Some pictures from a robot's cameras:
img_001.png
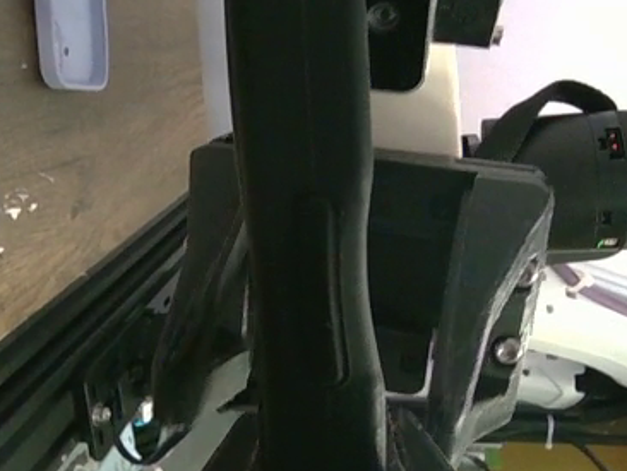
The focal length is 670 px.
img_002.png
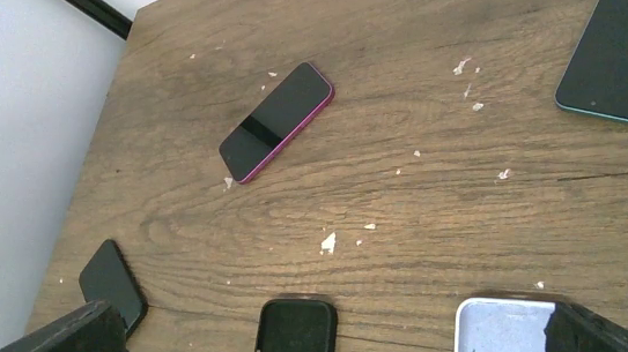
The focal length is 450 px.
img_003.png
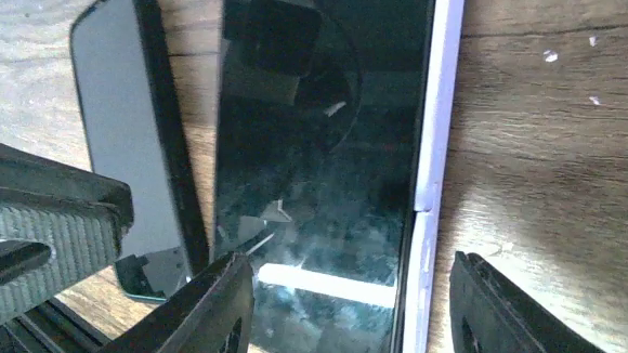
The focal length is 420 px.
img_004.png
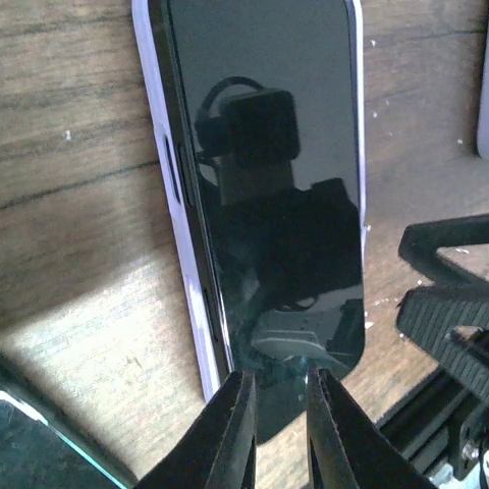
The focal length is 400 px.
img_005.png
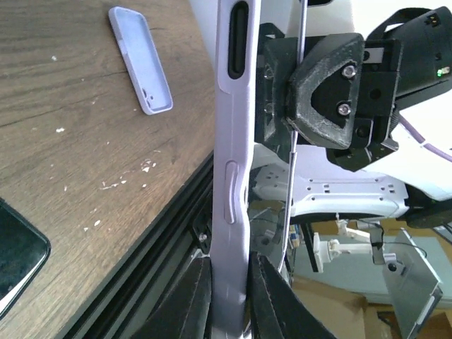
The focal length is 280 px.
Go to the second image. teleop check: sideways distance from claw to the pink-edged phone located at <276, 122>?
Left 6.3 cm
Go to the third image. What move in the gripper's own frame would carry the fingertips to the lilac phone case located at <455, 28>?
Right 2.5 cm; up 4.9 cm; forward 3.1 cm
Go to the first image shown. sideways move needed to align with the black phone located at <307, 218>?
Left 0.2 cm
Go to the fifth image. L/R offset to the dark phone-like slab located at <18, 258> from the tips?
Left 16.7 cm
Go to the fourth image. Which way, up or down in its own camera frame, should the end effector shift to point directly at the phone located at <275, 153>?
Up
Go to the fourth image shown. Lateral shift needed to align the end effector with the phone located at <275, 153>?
Left 0.2 cm
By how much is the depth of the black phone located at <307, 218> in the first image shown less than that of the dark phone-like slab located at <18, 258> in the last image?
14.4 cm
